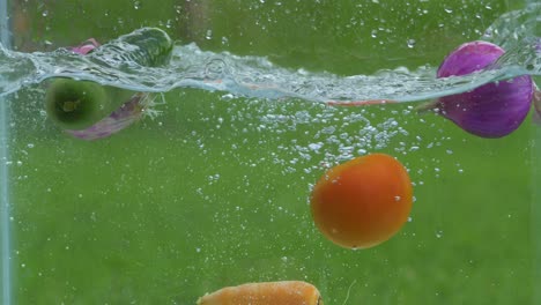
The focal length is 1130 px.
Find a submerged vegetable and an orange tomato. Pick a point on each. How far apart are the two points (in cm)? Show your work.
Submerged vegetable: at (103, 99), depth ≈ 76.8 cm
Orange tomato: at (362, 201), depth ≈ 73.8 cm
Gap across the image ≈ 18.6 cm
Depth gap = 76.8 - 73.8 = 3.0 cm
Straight-line distance = sqrt(gap across the image^2 + depth gap^2) = sqrt(18.6^2 + 3.0^2) = 18.8 cm
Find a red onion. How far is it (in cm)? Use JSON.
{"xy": [487, 97], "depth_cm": 77.5}
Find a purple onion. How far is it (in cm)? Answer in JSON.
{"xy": [116, 116], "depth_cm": 78.1}
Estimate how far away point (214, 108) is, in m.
0.769
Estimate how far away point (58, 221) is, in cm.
80.4
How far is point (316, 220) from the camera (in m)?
0.758
